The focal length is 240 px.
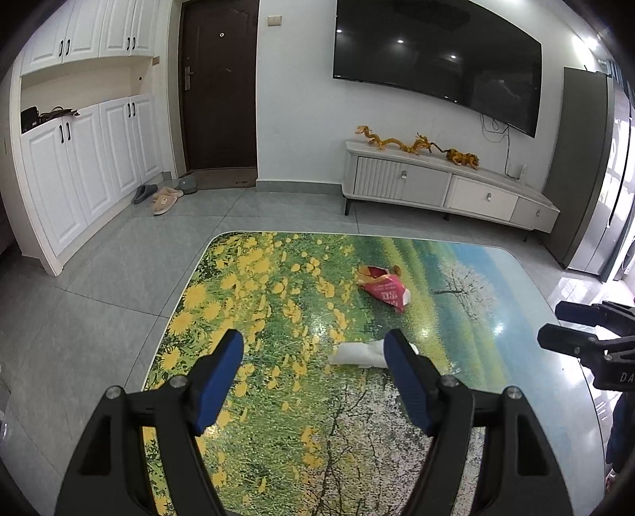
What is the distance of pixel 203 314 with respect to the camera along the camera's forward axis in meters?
0.258

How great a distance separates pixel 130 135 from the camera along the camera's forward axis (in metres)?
1.359

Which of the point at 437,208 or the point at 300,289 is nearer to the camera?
the point at 300,289

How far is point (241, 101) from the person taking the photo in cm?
174.3

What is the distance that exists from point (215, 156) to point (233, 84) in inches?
29.67

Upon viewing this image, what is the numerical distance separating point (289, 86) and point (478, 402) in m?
1.647

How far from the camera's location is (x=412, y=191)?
1.297 m

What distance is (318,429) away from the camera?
0.559 feet

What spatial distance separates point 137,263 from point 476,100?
2.258m

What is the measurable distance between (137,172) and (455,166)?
2.444 metres

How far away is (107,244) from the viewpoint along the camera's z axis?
1.156m

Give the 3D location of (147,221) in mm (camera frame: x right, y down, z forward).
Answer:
(-1138, -317, 1366)

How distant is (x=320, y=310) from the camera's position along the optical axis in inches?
10.72

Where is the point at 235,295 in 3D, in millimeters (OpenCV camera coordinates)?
(-95, 34, 283)

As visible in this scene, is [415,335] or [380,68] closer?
[415,335]

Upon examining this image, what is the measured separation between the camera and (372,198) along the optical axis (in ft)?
4.444

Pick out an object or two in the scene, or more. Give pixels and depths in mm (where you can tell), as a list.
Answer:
- wall TV (437, 60)
- glossy landscape-print table (278, 417): 177 mm
- crumpled white tissue (357, 354): 207 mm
- red snack wrapper (383, 291): 273 mm
- white TV cabinet (449, 187): 1261 mm
- dark door (220, 87): 1656 mm

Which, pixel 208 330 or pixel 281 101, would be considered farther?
pixel 281 101
